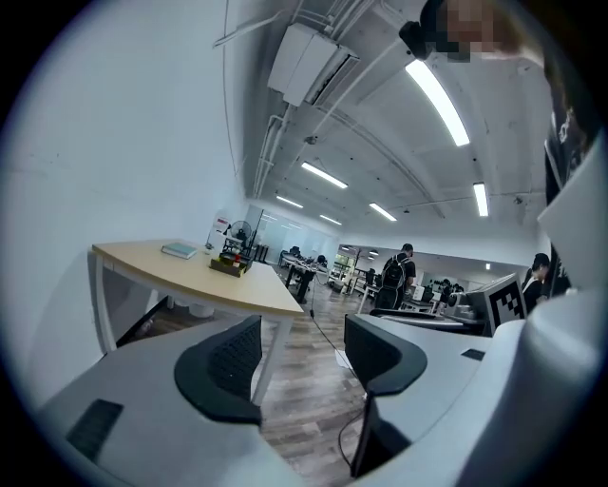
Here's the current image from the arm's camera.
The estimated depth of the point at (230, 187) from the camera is 2.92 meters.
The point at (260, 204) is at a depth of 5.47 meters.
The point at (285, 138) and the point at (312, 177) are 1.90 meters apart.
